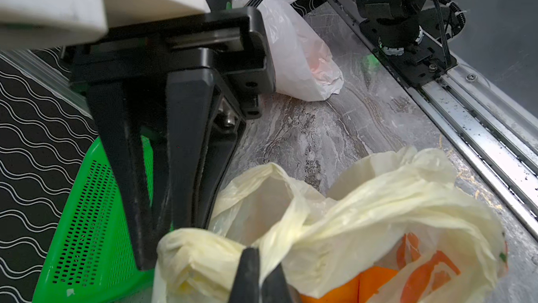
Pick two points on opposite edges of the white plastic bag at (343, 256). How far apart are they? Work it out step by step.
True size ≈ 15.7 cm
Opposite edges: (158, 256), (505, 256)
Apparent size = 505 − 158 = 347 px
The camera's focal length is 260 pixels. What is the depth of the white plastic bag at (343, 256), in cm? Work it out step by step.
Depth = focal length × true size / apparent size = 260 × 15.7 / 347 = 11.8 cm
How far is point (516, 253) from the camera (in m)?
0.263
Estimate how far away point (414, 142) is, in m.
0.371
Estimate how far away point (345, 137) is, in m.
0.429
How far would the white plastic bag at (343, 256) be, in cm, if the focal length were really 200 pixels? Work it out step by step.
Depth = focal length × true size / apparent size = 200 × 15.7 / 347 = 9.0 cm
